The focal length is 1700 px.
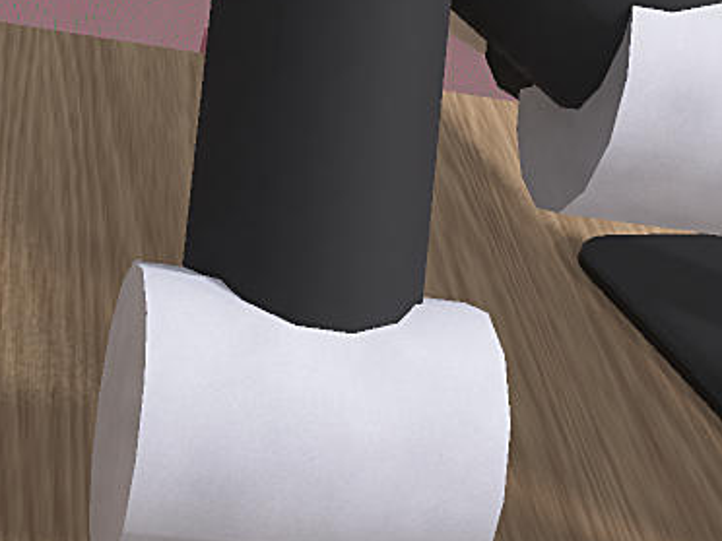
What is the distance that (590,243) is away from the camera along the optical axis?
940 millimetres

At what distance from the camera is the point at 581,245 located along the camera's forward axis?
958 mm

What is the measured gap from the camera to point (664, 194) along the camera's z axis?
0.518 m

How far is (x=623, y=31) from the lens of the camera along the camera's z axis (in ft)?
1.642

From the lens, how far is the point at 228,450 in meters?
0.417

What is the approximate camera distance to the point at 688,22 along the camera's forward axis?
0.502m

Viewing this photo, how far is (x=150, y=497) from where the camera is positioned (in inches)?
16.32
